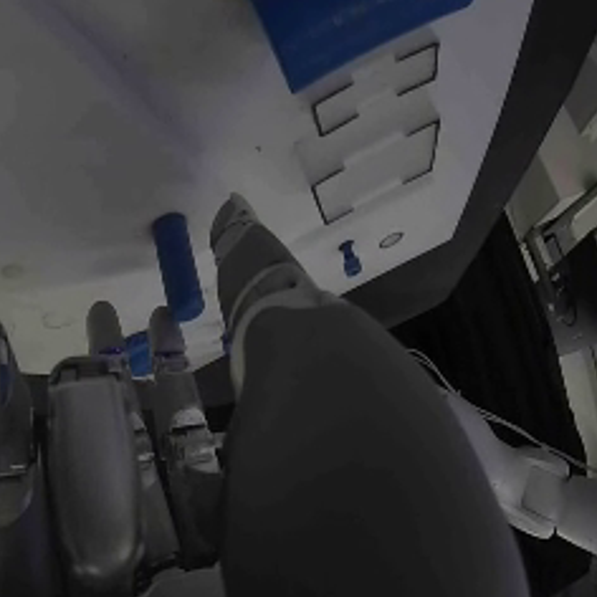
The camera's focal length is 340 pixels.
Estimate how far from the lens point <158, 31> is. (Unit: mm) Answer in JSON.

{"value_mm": 88}

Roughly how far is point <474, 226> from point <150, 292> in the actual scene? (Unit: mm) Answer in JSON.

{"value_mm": 356}

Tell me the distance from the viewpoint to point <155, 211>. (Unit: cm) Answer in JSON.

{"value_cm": 13.7}

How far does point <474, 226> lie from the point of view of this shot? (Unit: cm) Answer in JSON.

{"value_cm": 38.0}

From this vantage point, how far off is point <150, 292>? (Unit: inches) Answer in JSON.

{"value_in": 7.8}

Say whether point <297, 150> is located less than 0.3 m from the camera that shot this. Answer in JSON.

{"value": true}

